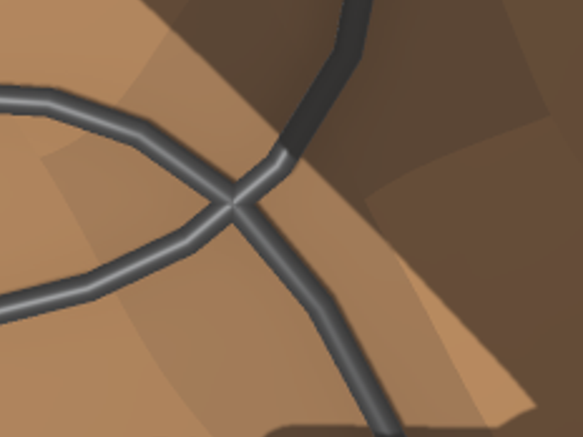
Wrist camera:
So how far away from us is the surface at (415, 43) in this picture, in inches? No need to be exact. Just the number.
9
From this vantage point, how far off is the surface at (1, 264), in inches? No need to be exact. Just the number.
9
What distance separates the surface at (28, 262) from the camera, in inches? No need to be exact. Just the number.
9
How much distance separates the camera from the surface at (126, 182), in inches? No need to be exact. Just the number.
9
Give me the range from the camera to the surface at (370, 355). Report lengths in inches. No need to be exact. Just the number.
9
